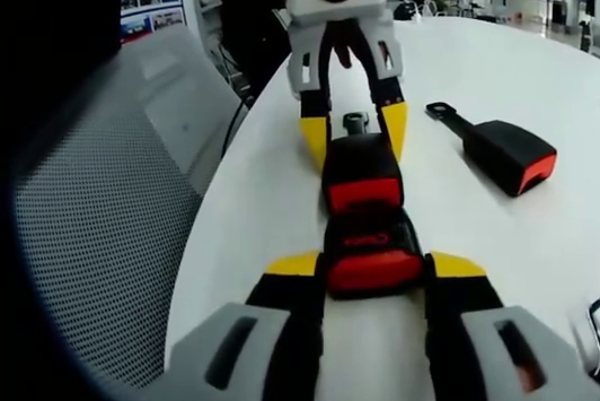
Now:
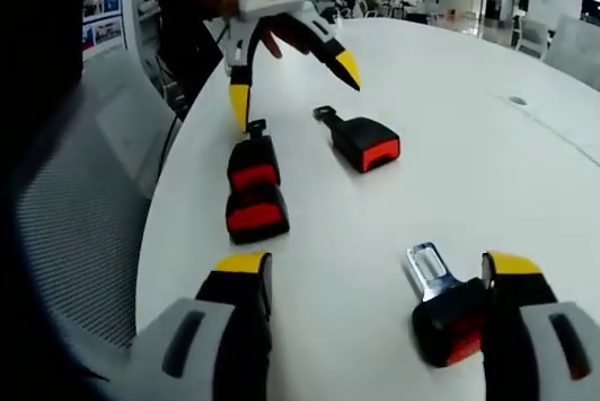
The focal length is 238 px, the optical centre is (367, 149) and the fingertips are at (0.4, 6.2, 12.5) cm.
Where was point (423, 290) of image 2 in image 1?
[595, 356]
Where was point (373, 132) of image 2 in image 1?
[529, 144]
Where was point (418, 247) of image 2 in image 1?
[597, 304]
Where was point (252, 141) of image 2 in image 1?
[353, 140]
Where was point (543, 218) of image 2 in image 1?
out of view
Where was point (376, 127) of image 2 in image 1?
[527, 136]
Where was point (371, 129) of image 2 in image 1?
[524, 139]
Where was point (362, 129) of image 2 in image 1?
[515, 139]
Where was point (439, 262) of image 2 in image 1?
out of view
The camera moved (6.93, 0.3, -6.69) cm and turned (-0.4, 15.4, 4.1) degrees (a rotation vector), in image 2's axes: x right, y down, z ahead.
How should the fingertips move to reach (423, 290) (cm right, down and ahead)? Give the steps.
In image 1: (595, 356)
Lens distortion: too large to triangulate
Depth ≈ 13.1 cm
Right of the camera ≈ 3.6 cm
Down from the camera ≈ 9.1 cm
From the fingertips = (right, down, depth) − fingertips = (3.6, 9.1, 13.1) − (0.4, 6.2, 12.5) = (3.2, 2.9, 0.6) cm
Between the fingers? no
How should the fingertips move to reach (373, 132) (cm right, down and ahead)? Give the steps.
In image 1: (529, 144)
Lens distortion: too large to triangulate
Depth ≈ 24.1 cm
Right of the camera = (x − centre x) × depth ÷ focal length = (373 − 367) × 24.1 ÷ 238 = 0.6 cm
Down from the camera = (y − centre y) × depth ÷ focal length = (132 − 149) × 24.1 ÷ 238 = -1.7 cm
From the fingertips = (right, down, depth) − fingertips = (0.6, -1.7, 24.1) − (0.4, 6.2, 12.5) = (0.2, -7.9, 11.6) cm
Between the fingers? no
